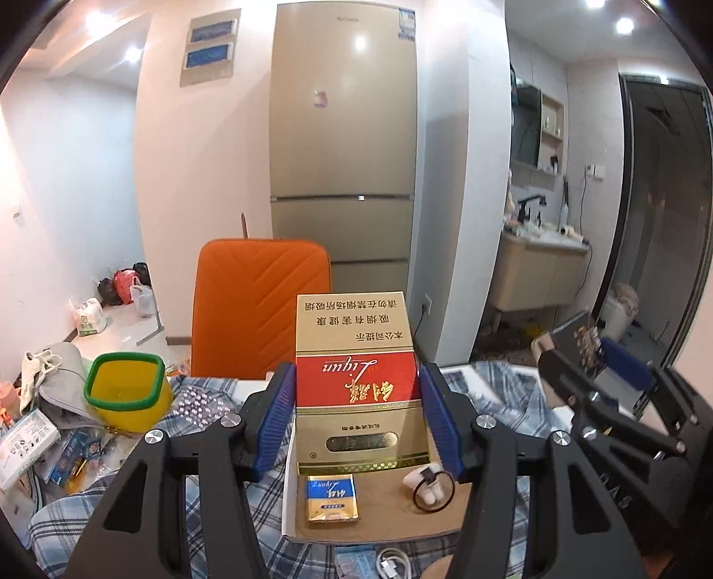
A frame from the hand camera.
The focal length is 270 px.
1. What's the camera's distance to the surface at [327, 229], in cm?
93.5 cm.
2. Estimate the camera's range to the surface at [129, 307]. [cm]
194.8 cm.
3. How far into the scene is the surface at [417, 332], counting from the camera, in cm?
162.4 cm.
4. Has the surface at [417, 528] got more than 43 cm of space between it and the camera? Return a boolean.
False
